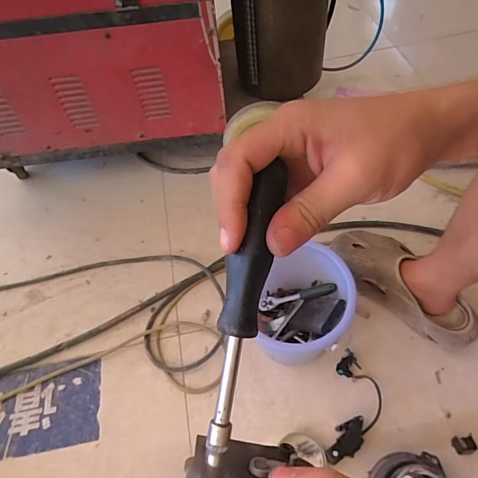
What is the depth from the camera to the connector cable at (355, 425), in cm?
64.1
